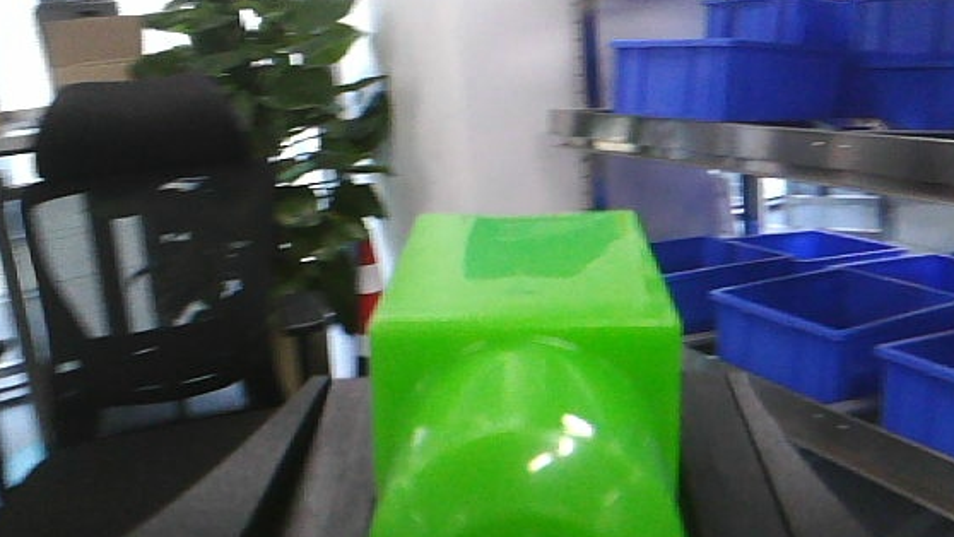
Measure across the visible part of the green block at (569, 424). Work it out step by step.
Real size ~ 3.1 cm
Edges: (373, 424), (679, 424)
Size in pixels = 679 - 373 = 306 px
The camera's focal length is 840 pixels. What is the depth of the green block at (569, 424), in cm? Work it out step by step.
Distance = focal length * real size / size in pixels = 840 * 3.1 / 306 = 8.5 cm
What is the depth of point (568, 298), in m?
0.087
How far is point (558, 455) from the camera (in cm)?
7.2
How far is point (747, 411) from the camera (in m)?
0.103
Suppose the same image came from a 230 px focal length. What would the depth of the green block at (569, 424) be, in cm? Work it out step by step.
Distance = focal length * real size / size in pixels = 230 * 3.1 / 306 = 2.3 cm
